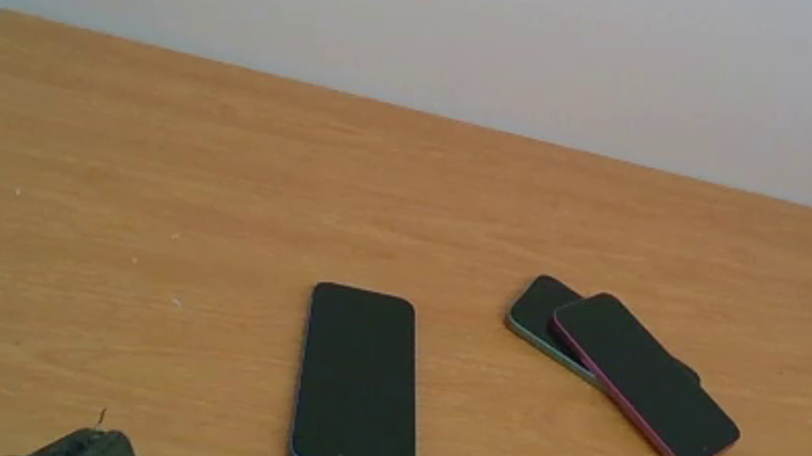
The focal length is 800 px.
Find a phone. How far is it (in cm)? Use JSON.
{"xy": [352, 430], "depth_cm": 45.2}
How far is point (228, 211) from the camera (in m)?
0.573
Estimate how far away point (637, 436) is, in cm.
53.9
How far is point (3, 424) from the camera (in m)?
0.391
